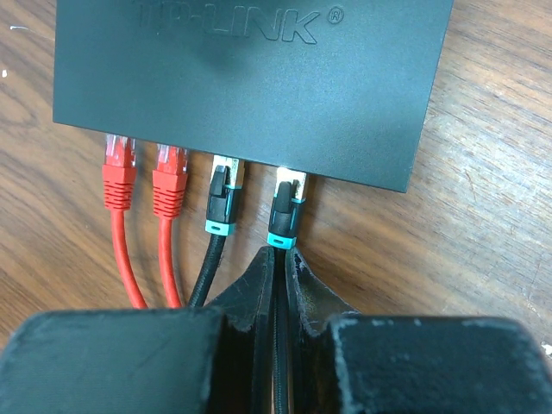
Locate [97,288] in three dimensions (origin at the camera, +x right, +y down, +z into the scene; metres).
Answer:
(-0.108, 0.044, 0.195)

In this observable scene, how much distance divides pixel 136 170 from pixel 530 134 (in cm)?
17.4

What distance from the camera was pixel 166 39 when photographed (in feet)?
0.420

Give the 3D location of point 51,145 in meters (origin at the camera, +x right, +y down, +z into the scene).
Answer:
(-0.131, -0.038, 0.190)

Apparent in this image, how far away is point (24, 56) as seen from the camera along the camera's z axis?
18.7 centimetres

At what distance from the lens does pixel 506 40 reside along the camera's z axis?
0.392 ft

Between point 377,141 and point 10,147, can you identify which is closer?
point 377,141

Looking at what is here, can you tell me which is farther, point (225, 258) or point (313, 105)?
point (225, 258)

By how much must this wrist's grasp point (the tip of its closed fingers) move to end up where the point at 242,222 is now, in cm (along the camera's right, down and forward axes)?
(-1.8, -1.3, 1.2)

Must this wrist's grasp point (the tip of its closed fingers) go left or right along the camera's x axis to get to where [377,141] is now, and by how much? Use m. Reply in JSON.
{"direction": "right", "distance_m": 0.032}

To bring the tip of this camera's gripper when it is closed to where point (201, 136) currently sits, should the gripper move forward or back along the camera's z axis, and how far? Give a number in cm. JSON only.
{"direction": "back", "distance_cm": 1.9}

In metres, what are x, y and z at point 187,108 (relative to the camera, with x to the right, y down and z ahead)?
(-0.037, -0.040, 0.130)

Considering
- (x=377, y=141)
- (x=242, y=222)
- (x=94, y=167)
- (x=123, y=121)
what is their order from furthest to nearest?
(x=94, y=167) > (x=242, y=222) > (x=123, y=121) > (x=377, y=141)

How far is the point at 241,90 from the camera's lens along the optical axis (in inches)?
4.82

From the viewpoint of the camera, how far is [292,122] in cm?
11.9

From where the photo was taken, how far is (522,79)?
0.393ft

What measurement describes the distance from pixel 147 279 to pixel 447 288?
0.483 feet

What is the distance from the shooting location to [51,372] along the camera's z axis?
1.19 inches

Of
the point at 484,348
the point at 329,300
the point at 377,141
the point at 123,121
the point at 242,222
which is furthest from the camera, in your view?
the point at 242,222

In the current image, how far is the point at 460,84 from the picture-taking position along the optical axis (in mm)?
126

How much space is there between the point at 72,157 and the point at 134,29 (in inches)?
3.59

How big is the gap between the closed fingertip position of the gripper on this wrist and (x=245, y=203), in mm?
29

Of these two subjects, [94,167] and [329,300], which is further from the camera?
[94,167]

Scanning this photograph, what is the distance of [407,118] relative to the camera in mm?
107

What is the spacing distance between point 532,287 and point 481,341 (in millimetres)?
123

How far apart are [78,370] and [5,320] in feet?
0.861

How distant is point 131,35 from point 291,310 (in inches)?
4.84
